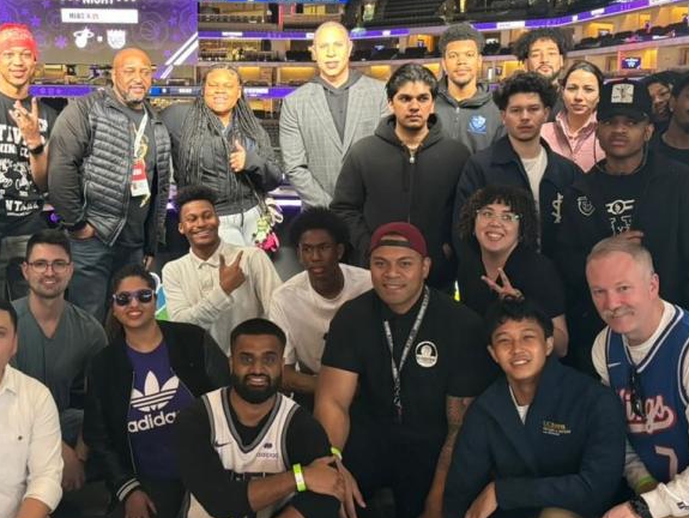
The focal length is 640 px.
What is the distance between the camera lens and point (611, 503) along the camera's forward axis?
8.12 feet

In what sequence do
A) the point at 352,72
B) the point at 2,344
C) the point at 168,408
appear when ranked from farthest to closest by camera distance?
the point at 352,72, the point at 168,408, the point at 2,344

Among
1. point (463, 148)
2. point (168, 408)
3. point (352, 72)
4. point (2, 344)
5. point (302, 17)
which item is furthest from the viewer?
point (302, 17)

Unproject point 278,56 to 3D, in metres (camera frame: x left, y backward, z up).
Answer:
(1.79, -16.93, 5.48)

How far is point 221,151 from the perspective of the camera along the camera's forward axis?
3.38 meters

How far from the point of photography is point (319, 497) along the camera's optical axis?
223 cm

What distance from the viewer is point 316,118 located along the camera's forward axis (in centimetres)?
350

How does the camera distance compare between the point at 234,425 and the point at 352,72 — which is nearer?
the point at 234,425

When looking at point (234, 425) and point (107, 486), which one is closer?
point (234, 425)

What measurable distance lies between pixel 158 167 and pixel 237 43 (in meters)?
15.5

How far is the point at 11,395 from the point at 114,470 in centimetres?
53

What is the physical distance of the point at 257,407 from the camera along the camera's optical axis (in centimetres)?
230

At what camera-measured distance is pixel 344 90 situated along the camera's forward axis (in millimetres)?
3484

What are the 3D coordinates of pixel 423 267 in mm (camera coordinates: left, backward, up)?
(-297, -2543, -29)

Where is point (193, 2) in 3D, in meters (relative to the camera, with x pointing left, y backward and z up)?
(1.26, -5.09, 2.13)

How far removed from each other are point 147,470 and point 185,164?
1.59 meters

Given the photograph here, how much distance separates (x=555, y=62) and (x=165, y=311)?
241cm

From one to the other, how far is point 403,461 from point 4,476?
1.44 meters

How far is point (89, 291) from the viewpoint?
3.28 metres

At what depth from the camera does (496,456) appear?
241 cm

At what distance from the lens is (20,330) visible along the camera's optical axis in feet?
8.62

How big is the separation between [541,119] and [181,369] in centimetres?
185

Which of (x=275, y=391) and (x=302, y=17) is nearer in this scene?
(x=275, y=391)
